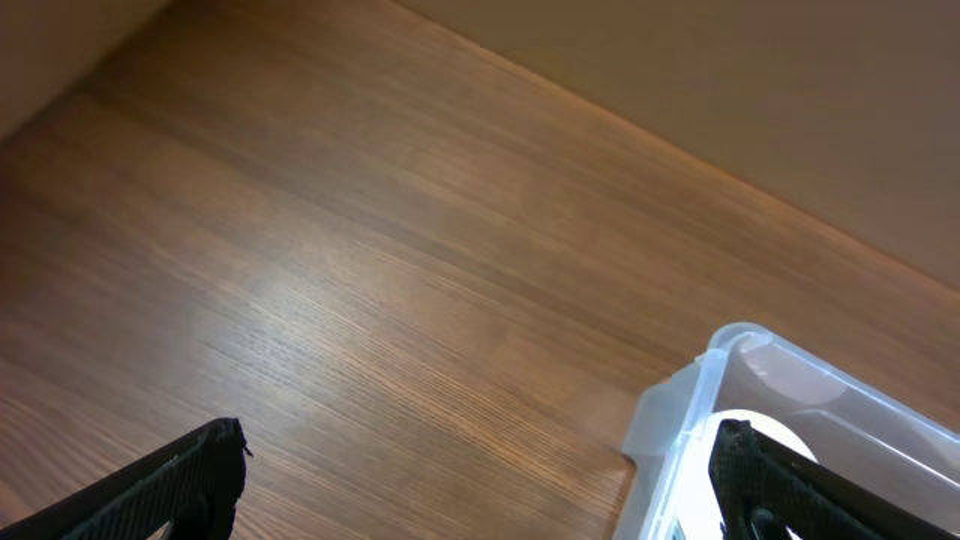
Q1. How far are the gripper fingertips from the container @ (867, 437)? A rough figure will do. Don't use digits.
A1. thirty-seven centimetres

